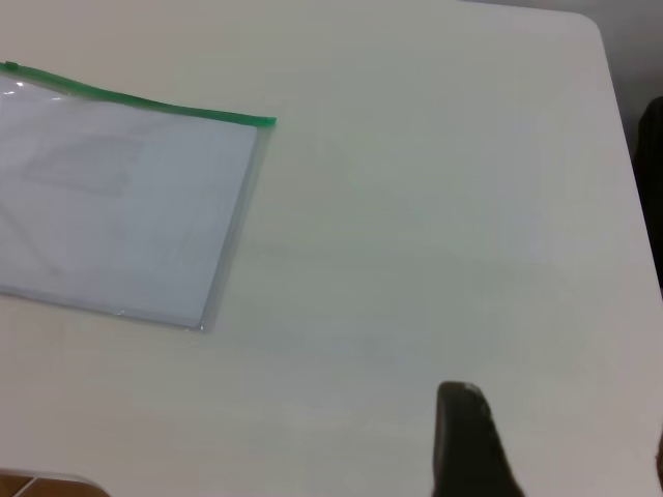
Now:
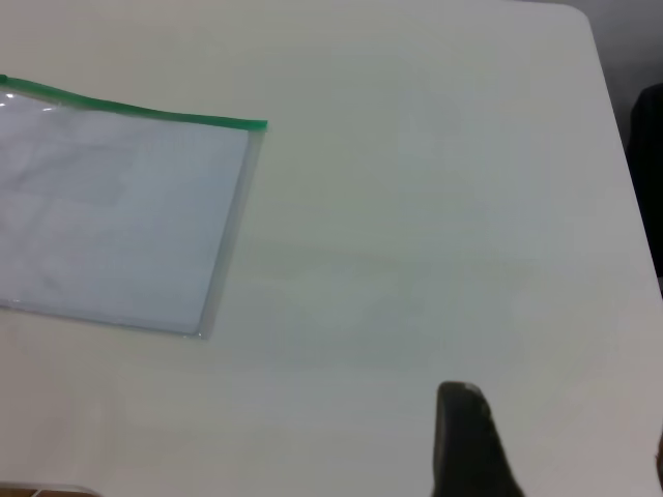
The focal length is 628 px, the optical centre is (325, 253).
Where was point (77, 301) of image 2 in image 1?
[80, 291]
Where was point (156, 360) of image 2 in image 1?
[158, 353]
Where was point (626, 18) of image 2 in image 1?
[636, 27]
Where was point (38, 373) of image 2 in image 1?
[39, 361]
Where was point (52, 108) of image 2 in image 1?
[61, 97]
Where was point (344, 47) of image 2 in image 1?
[354, 46]
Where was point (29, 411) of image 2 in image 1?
[29, 399]
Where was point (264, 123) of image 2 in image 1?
[273, 120]
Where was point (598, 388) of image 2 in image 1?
[598, 395]
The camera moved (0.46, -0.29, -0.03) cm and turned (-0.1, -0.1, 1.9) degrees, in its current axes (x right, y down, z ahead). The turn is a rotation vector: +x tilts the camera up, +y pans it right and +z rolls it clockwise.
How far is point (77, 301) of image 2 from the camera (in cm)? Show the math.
In image 1: (80, 291)
Lens distortion: small
Corrected for the turn = (80, 291) rotated by (0.1, 0.1, -1.9) degrees = (83, 298)
Disparity in x = 83 − 77 = 6 px, too small to triangulate
Estimated depth ≈ 50.8 cm
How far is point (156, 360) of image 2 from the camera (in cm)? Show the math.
In image 1: (158, 353)
Lens distortion: small
Corrected for the turn = (158, 353) rotated by (0.1, 0.1, -1.9) degrees = (163, 357)
Disparity in x = 163 − 156 = 7 px, too small to triangulate
Estimated depth ≈ 48.5 cm
